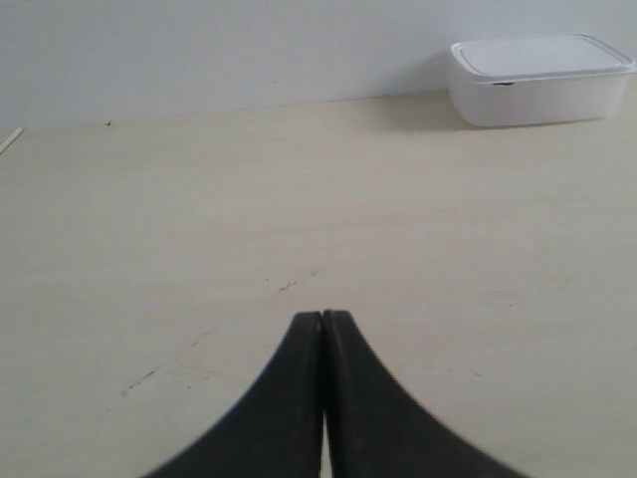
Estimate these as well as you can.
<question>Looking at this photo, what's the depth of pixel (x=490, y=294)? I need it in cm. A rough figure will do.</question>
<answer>36</answer>
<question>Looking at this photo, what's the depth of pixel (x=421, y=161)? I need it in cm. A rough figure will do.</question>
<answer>52</answer>
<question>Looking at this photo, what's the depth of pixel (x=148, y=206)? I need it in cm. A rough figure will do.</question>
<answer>48</answer>
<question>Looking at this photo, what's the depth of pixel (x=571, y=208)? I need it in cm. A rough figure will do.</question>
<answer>43</answer>
